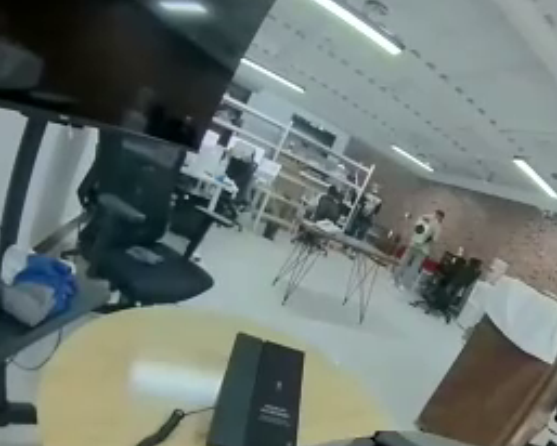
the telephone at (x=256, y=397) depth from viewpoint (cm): 41
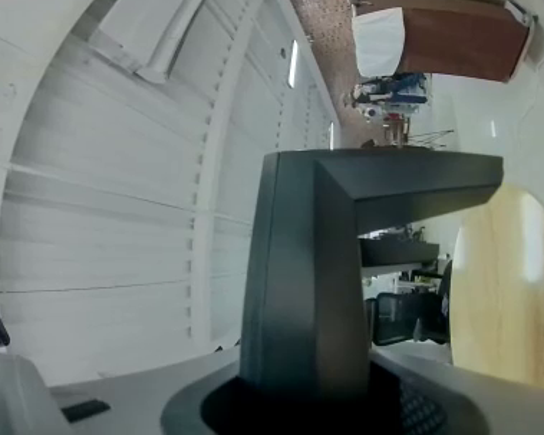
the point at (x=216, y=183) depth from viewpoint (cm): 229
